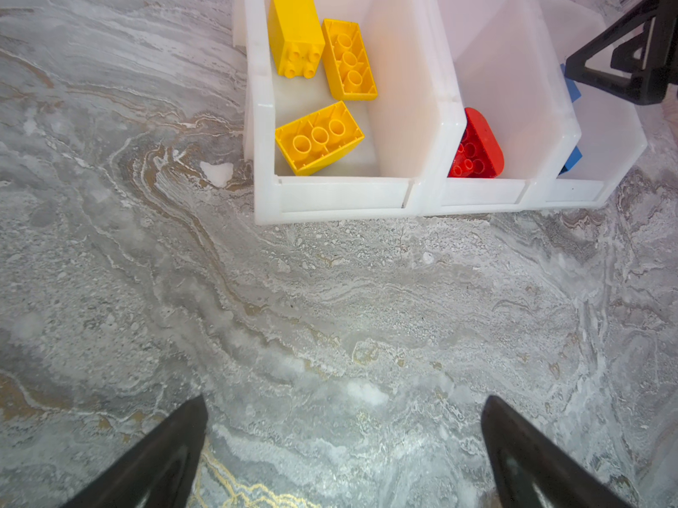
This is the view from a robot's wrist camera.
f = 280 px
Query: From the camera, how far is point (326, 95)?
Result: ~23.9 centimeters.
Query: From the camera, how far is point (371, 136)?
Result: ~24.9 centimeters.
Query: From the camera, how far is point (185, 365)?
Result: ~17.1 centimeters.
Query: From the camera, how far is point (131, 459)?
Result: ~6.9 centimeters.
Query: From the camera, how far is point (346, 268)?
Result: ~21.9 centimeters.
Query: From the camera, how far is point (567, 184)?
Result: ~26.4 centimeters.
